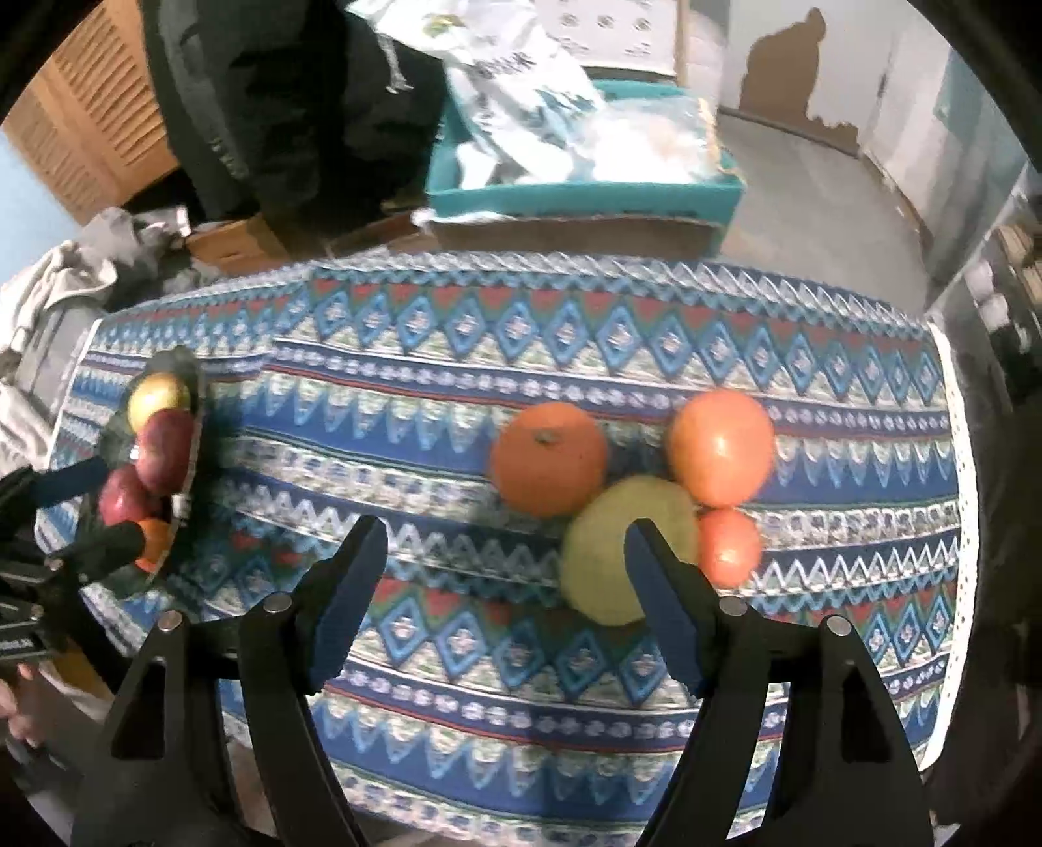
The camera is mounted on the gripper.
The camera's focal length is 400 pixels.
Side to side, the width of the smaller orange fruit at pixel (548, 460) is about 6 cm.
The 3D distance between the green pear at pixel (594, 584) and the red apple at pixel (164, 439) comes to 32 cm.
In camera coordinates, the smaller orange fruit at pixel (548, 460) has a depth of 19 cm.
